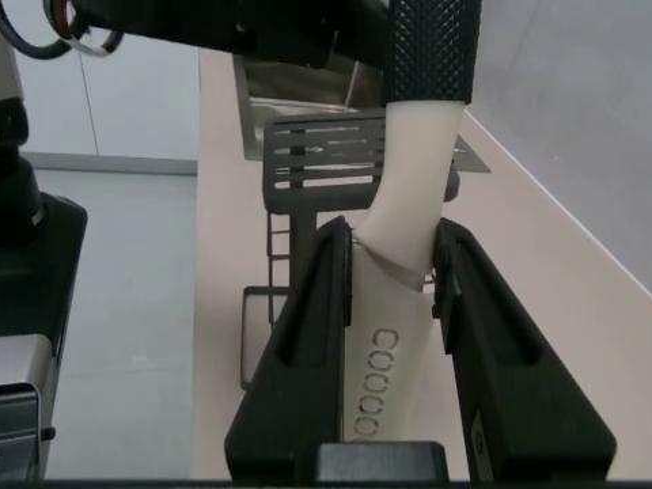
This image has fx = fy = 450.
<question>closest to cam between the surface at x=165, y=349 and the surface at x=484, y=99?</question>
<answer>That's the surface at x=484, y=99.</answer>
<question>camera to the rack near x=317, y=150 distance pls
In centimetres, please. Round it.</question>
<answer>It's about 27 centimetres away.</answer>
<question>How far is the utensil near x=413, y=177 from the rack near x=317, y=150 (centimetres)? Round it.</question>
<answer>approx 17 centimetres</answer>
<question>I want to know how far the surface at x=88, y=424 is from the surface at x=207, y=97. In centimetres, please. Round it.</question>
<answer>Looks like 76 centimetres.</answer>
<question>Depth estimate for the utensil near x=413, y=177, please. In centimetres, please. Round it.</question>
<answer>Around 10 centimetres.</answer>
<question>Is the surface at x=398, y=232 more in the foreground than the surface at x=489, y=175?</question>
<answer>Yep</answer>
